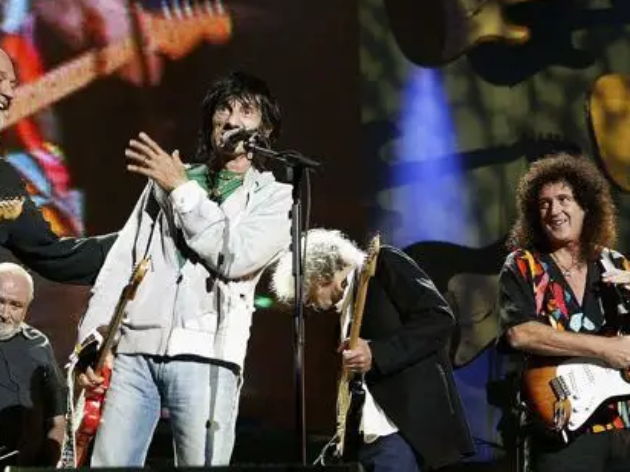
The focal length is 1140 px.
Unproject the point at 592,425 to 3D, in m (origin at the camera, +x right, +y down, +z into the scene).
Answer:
(0.99, 0.68, 4.12)

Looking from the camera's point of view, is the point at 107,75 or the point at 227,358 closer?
the point at 227,358

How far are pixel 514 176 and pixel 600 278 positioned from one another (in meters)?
2.55

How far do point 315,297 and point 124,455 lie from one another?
152 cm

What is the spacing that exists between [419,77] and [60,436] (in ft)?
9.83

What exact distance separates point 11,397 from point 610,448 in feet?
10.0

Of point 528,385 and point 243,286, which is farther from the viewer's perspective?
point 528,385

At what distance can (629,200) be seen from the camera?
7.12 m

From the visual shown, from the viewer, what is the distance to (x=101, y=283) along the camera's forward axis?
11.7ft

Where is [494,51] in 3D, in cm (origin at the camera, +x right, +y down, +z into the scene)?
(110, -114, 704)

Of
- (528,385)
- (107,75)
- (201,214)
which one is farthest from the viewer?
(107,75)

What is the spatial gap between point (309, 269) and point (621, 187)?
3.15m

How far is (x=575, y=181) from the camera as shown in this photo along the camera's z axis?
4786 millimetres

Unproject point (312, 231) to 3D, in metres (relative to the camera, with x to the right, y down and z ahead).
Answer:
(-0.01, -0.02, 4.89)

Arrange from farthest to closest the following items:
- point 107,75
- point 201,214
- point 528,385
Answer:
point 107,75 → point 528,385 → point 201,214

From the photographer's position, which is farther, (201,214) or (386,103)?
(386,103)

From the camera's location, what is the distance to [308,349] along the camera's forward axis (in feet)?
20.7

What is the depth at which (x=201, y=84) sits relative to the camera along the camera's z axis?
635 centimetres

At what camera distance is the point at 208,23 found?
645 centimetres

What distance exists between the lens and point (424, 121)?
6.89 metres

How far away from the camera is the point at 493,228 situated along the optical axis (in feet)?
22.7

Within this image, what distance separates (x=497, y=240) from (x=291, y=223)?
359 centimetres

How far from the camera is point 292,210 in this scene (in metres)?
3.41
